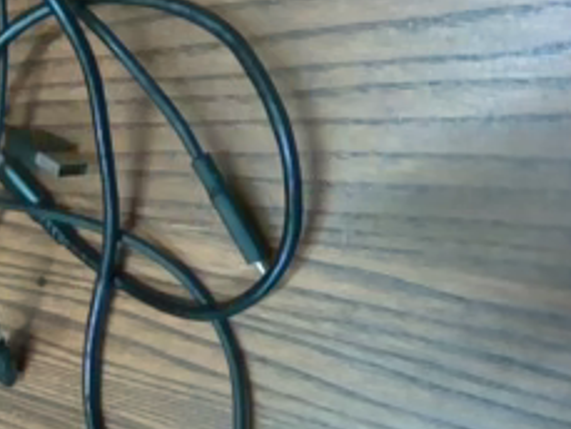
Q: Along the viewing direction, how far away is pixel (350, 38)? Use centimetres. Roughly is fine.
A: 23
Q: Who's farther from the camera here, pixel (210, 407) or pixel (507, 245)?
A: pixel (210, 407)
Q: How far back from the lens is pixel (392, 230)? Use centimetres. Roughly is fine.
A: 23
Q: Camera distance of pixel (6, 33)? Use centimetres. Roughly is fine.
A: 26
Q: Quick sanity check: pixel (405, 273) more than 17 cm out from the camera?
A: yes
